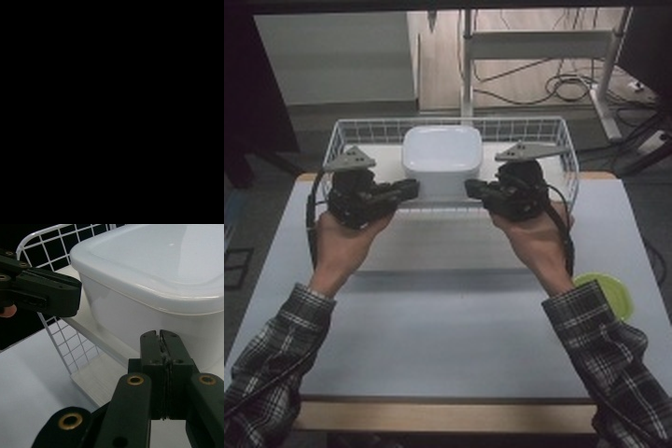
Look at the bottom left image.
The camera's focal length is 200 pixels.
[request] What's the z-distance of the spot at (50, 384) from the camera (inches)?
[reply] 16.1 inches
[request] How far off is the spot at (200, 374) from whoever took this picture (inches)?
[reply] 2.8 inches
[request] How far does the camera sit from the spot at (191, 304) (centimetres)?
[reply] 9.5 centimetres
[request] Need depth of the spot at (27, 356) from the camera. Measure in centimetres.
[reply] 48.2 centimetres
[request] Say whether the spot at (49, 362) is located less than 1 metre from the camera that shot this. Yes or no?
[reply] yes
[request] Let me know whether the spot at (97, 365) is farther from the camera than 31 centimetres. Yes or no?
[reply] yes
